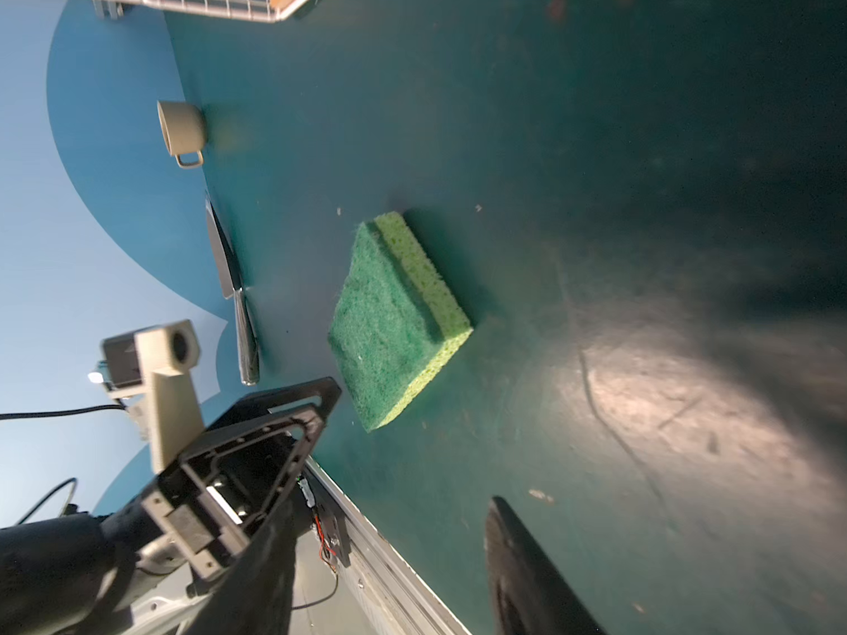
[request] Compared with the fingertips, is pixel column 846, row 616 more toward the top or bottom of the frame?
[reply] bottom
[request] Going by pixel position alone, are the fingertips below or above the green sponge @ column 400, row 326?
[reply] below
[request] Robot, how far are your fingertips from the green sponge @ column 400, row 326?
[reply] 99 millimetres
